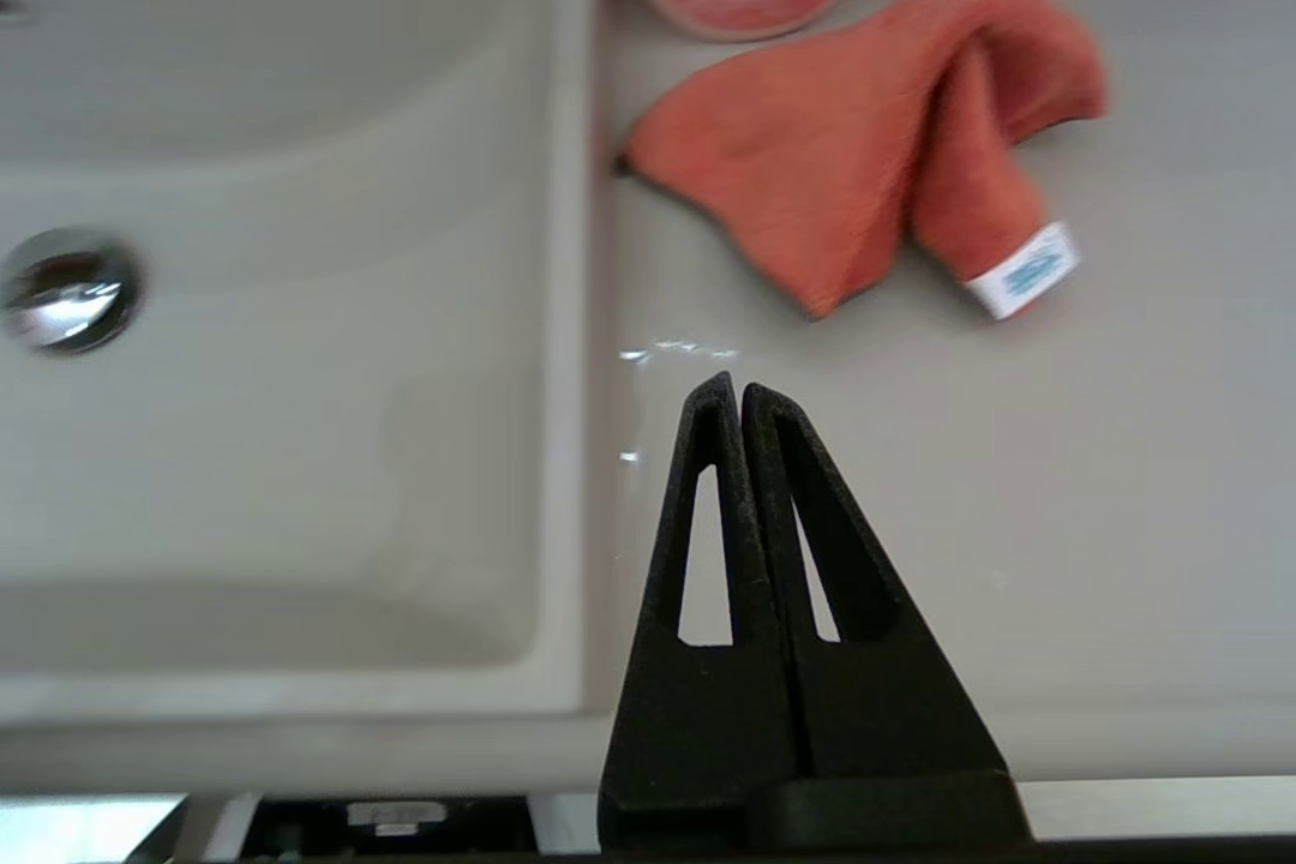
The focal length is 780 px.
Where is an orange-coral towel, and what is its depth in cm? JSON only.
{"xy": [868, 157], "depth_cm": 27.1}
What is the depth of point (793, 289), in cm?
29.9
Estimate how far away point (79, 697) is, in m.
0.260
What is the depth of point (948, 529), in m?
0.320
